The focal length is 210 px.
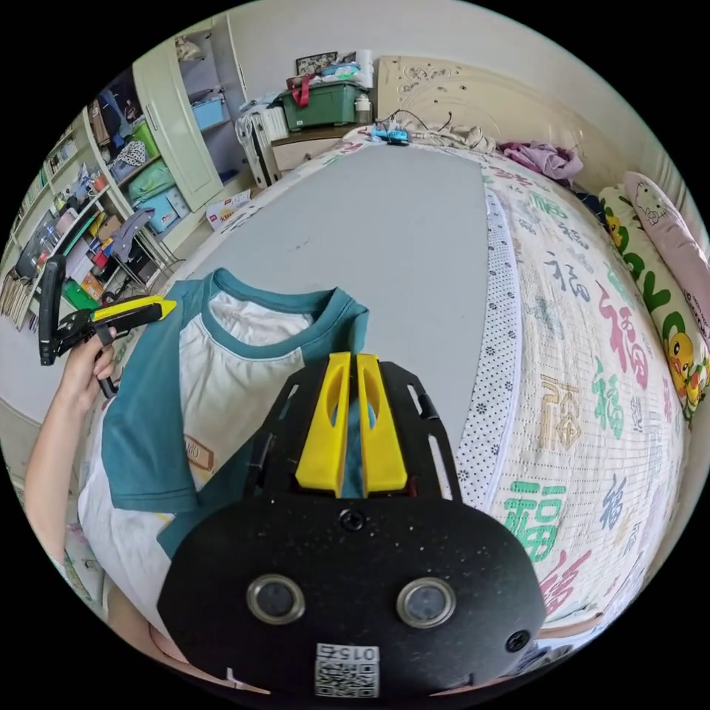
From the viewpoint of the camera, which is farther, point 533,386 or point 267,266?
point 267,266

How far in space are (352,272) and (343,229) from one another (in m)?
0.110

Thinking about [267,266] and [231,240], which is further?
[231,240]

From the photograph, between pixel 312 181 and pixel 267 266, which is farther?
pixel 312 181

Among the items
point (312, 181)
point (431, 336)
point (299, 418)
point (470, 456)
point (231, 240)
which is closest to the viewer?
point (299, 418)

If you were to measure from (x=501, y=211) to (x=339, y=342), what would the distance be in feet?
1.628

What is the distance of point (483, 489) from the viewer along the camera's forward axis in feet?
0.482

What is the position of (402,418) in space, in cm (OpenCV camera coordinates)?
(1.8, 2.4, 7.8)

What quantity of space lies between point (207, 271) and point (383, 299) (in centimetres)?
32.3

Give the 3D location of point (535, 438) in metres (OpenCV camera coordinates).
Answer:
(0.189, 0.085, 0.162)

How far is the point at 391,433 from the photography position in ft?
0.238

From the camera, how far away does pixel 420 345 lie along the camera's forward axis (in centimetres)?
20.7

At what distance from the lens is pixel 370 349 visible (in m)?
0.208

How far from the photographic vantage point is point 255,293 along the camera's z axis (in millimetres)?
244

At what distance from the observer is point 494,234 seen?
0.291 m

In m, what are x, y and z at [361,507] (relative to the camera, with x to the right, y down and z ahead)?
(0.001, 0.040, 0.047)

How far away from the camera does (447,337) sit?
0.209 m

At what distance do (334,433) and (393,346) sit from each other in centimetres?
14.8

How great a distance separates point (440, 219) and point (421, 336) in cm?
25.9

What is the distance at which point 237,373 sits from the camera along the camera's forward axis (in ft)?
0.661

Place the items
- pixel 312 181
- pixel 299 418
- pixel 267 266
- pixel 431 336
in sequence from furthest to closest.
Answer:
pixel 312 181 → pixel 267 266 → pixel 431 336 → pixel 299 418

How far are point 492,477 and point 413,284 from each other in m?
0.228

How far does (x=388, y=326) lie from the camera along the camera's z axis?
21.8 cm
